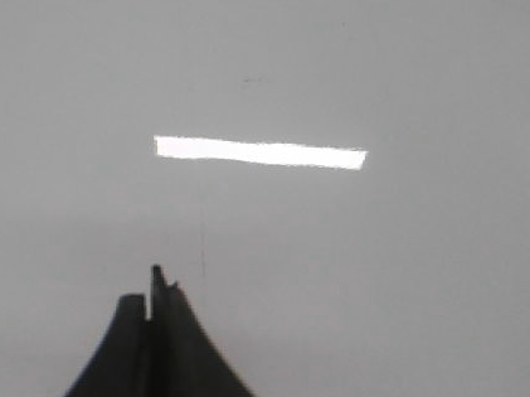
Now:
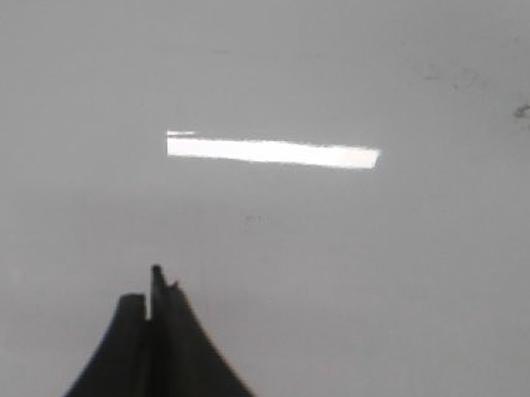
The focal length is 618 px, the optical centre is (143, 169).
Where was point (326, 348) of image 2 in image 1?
[335, 224]
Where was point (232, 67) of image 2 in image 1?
out of view
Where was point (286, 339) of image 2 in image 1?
[289, 215]
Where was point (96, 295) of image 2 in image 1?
[71, 169]
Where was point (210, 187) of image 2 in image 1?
[203, 43]
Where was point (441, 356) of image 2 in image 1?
[467, 230]
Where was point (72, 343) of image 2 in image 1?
[43, 225]
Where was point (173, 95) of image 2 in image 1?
out of view
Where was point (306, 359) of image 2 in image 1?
[312, 238]
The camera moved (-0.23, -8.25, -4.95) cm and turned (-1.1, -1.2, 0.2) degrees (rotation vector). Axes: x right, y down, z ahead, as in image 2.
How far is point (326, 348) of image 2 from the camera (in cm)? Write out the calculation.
Same point in image 1: (335, 224)
Lens distortion: small
Corrected for the turn = (335, 224) rotated by (1.1, 1.2, -0.2) degrees = (349, 212)
Parallax in y = 212 - 348 = -136 px
Pixels from centre = 212 - 169 = 43 px
Depth = (focal length × move down - pixels from centre × move ahead) / parallax = (618 × (-8.25) - 43 × (-4.95)) / (-136) = (-5098.5 - (-212.85)) / (-136) = -4885.65 / (-136) = 35.9 cm
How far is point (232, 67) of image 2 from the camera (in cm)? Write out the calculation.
Same point in image 1: out of view, so can't triangulate
Estimated depth ≈ 37.0 cm
